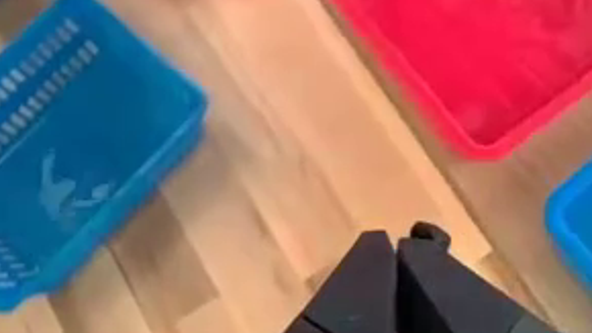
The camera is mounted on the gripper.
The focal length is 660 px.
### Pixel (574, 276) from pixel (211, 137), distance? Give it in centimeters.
roughly 24.1 cm

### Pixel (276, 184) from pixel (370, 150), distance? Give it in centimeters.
roughly 6.0 cm

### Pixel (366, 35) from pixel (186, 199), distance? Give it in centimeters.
roughly 22.3 cm

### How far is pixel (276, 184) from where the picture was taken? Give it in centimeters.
roughly 39.6 cm

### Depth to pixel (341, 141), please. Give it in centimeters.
roughly 39.9 cm

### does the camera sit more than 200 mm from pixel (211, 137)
yes

